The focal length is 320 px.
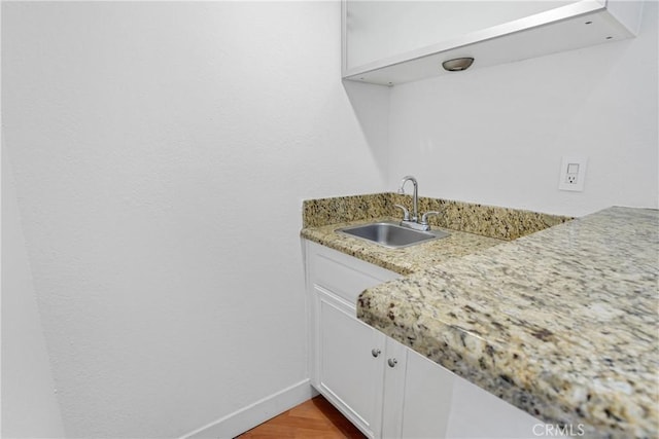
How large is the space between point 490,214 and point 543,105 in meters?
0.46

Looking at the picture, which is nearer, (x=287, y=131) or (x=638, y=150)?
(x=638, y=150)

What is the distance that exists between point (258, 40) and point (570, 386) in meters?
1.42

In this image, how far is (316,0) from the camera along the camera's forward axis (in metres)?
1.41

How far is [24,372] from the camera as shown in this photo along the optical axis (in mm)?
805

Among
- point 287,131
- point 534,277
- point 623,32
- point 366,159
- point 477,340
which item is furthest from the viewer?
point 366,159

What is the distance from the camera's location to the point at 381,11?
151 centimetres

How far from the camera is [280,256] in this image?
149 centimetres

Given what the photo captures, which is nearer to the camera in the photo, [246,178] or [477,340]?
[477,340]

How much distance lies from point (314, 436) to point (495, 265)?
1.31 metres

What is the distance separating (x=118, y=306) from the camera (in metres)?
1.14

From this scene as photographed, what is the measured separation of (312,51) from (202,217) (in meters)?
0.86

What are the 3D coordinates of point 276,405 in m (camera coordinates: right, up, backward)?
(-0.26, -0.90, -1.56)

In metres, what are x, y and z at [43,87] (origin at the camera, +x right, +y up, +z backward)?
(-0.83, 0.38, -0.94)

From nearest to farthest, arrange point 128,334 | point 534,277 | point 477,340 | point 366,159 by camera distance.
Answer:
point 477,340 < point 534,277 < point 128,334 < point 366,159

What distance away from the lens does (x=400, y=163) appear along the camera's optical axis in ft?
5.85

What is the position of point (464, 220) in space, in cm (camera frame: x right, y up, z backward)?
(64, 0, -152)

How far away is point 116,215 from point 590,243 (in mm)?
1335

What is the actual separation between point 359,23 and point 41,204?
4.68ft

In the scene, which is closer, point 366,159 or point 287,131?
point 287,131

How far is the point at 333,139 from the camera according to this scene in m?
1.58

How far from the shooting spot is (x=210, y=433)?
4.55 ft

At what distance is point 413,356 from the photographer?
1.06 meters
